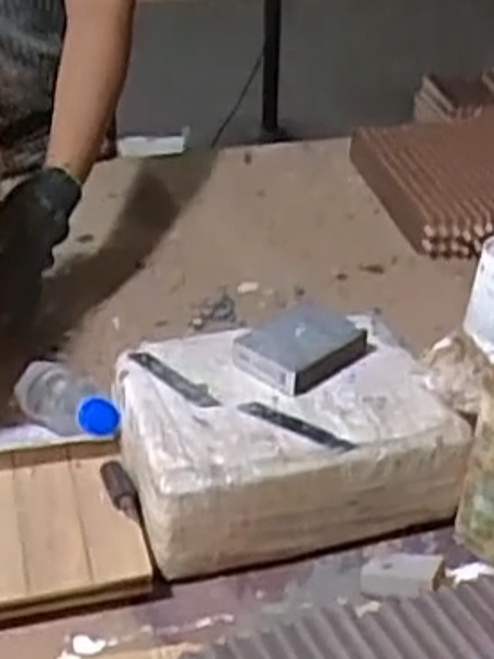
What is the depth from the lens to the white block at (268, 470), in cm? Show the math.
Edge pixels: (120, 455), (468, 455)
True size parallel to the image plane ≈ 29.6 cm
Size in the image = 468 - 120 = 348 px
Focal length ≈ 1040 px
Depth = focal length * true size / size in the image = 1040 * 29.6 / 348 = 88.5 cm
